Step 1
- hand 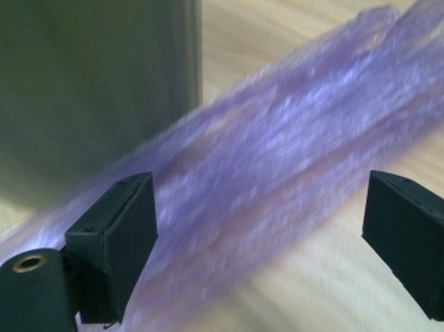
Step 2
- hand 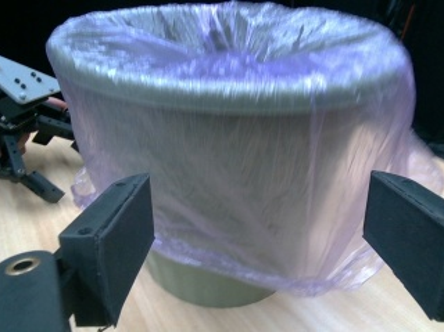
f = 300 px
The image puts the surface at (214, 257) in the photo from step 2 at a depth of 17.3 cm.
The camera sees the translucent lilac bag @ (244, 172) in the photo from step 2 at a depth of 14.0 cm.
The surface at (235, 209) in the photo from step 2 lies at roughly 15.2 cm from the camera.
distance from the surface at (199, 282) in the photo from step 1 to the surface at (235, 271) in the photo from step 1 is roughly 1.9 cm
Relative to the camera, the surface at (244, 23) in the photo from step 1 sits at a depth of 29.3 cm.
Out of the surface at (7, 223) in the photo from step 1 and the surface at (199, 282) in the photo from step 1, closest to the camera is the surface at (199, 282) in the photo from step 1.
